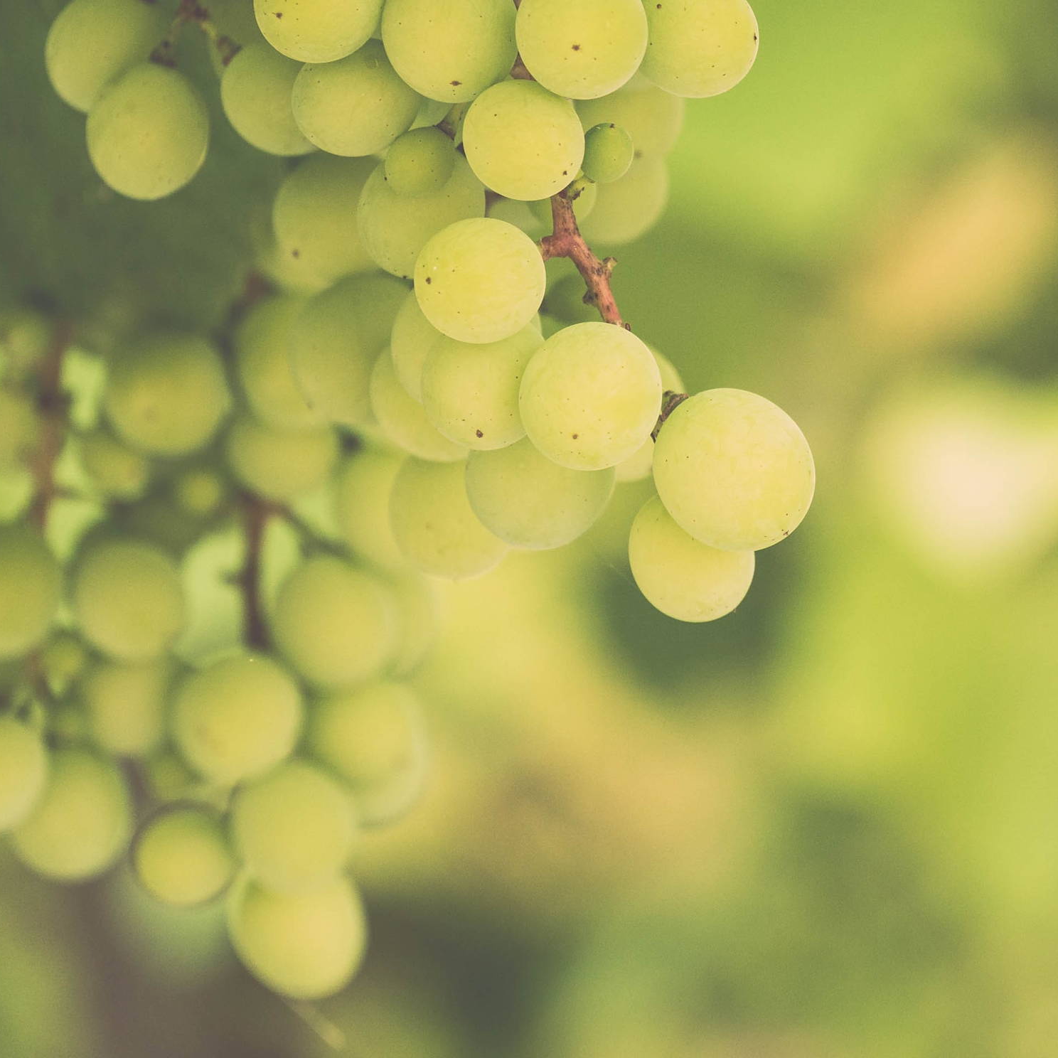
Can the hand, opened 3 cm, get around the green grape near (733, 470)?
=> Yes
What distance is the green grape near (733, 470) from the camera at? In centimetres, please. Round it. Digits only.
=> 20
